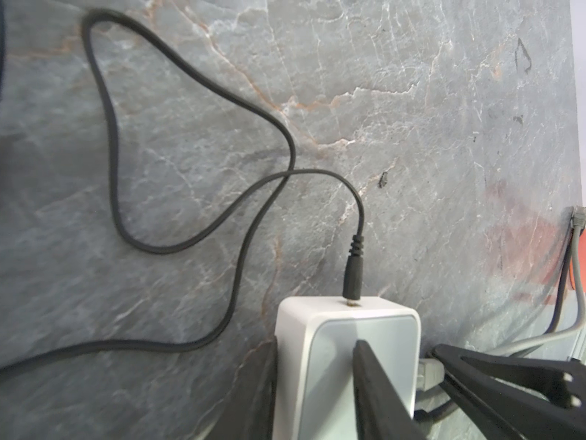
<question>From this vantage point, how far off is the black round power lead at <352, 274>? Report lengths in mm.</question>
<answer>Its depth is about 107mm.</answer>
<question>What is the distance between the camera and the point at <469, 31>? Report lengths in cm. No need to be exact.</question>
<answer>Depth: 18cm.</answer>
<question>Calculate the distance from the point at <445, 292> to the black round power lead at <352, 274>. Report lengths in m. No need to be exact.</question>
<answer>Straight line: 0.11m.</answer>
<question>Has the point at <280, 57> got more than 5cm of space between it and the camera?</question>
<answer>Yes</answer>
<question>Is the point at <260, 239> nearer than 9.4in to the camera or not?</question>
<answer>Yes</answer>
